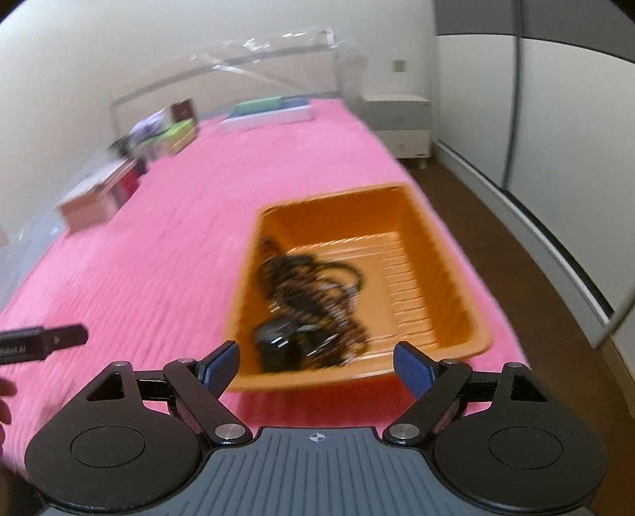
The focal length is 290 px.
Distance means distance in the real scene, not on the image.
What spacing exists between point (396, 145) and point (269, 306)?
5.617 feet

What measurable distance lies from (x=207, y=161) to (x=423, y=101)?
4.623ft

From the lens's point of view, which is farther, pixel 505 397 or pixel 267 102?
pixel 267 102

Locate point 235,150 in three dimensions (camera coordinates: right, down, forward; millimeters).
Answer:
(-255, -386, 844)

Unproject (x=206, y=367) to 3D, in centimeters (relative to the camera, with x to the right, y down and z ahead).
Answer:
(-3.8, 3.2, 9.4)

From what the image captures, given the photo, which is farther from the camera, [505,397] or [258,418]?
[258,418]

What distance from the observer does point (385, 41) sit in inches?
58.85

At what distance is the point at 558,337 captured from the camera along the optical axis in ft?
2.597

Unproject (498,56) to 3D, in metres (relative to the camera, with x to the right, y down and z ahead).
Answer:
(0.865, -1.046, 0.932)

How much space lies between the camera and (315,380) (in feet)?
0.641

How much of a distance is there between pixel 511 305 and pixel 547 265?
29.4 centimetres

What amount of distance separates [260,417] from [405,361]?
0.570 feet

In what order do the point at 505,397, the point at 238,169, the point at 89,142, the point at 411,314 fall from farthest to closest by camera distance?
1. the point at 89,142
2. the point at 238,169
3. the point at 411,314
4. the point at 505,397

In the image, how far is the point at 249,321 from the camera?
0.876ft

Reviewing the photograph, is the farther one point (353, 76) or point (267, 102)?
point (353, 76)

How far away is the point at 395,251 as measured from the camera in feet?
1.233

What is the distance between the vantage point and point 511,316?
2.968ft

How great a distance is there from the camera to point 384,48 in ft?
5.016

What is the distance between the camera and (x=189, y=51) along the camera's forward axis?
1.422 m

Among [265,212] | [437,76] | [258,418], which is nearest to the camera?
[258,418]

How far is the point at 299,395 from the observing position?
9.80 inches

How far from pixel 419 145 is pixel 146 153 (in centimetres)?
154.9

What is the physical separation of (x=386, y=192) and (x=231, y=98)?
1.752m
